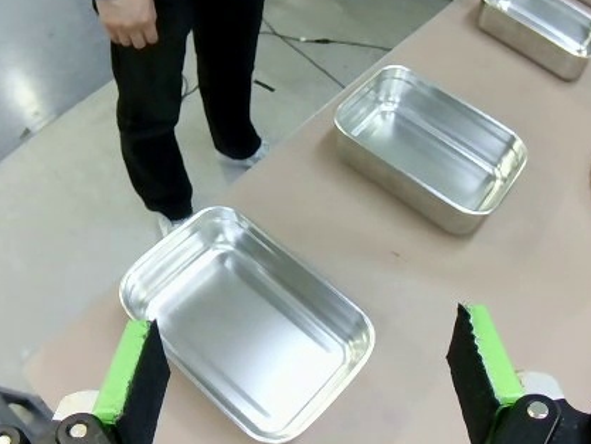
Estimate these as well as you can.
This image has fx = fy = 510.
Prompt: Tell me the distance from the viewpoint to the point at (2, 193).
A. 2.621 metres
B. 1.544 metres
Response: B. 1.544 metres

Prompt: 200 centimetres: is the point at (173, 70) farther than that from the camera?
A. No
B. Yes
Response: A. No

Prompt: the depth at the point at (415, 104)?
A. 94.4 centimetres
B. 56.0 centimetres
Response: B. 56.0 centimetres

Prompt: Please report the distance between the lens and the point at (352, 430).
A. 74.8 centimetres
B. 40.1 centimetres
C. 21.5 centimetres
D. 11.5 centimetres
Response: B. 40.1 centimetres

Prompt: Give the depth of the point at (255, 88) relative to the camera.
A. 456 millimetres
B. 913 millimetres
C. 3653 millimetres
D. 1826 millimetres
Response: D. 1826 millimetres

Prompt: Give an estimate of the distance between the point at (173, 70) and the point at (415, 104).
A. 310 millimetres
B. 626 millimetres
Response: B. 626 millimetres

